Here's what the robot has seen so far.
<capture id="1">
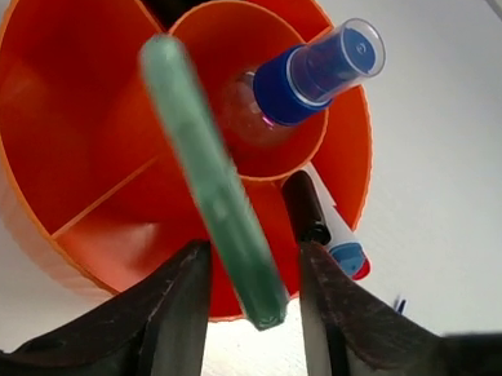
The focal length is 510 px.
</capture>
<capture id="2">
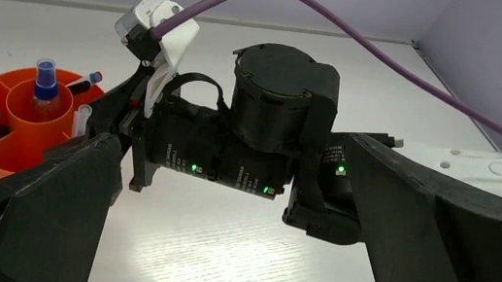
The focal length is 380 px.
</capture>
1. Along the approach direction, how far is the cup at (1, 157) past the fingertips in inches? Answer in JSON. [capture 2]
{"estimate_in": 4.2}
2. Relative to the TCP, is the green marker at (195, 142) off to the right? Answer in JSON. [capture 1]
{"estimate": false}
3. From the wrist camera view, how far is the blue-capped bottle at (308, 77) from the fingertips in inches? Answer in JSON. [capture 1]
{"estimate_in": 2.1}
